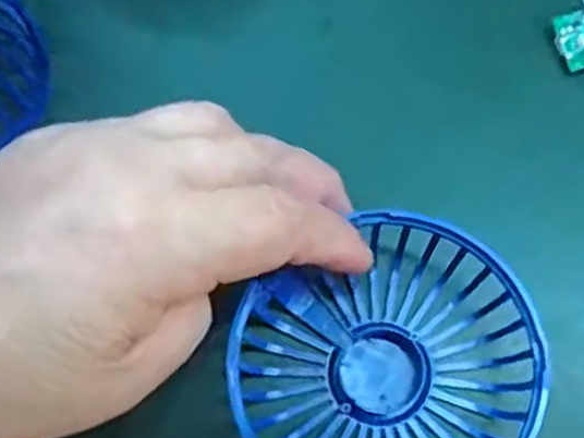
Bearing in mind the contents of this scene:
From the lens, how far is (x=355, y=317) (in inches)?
9.54

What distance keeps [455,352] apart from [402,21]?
0.409 feet

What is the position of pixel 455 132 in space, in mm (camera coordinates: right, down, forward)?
(59, -31, 272)

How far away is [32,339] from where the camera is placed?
0.535 feet

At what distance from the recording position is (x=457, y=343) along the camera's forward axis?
0.238m

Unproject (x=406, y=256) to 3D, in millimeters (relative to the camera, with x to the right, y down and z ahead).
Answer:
(38, 13, 246)

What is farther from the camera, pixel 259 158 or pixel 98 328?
pixel 259 158

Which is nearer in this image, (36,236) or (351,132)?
(36,236)

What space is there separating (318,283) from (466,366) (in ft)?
0.180

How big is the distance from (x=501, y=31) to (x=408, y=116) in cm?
4.5

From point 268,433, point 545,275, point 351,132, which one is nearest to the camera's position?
point 268,433

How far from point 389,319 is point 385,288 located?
0.035ft

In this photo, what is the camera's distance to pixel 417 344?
239 mm

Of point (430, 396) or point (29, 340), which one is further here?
point (430, 396)

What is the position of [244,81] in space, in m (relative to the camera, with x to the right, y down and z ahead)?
(-0.018, -0.051, 0.282)

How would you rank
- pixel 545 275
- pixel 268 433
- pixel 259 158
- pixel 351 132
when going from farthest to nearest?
pixel 351 132 > pixel 545 275 > pixel 268 433 > pixel 259 158

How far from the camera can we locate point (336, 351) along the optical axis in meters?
0.239

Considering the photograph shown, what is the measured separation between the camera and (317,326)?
0.789 feet

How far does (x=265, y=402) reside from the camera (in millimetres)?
233

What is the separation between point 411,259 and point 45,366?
12.7 centimetres

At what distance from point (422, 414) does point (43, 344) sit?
0.405 ft

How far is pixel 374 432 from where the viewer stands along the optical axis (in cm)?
23.2

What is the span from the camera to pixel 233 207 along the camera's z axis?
182mm
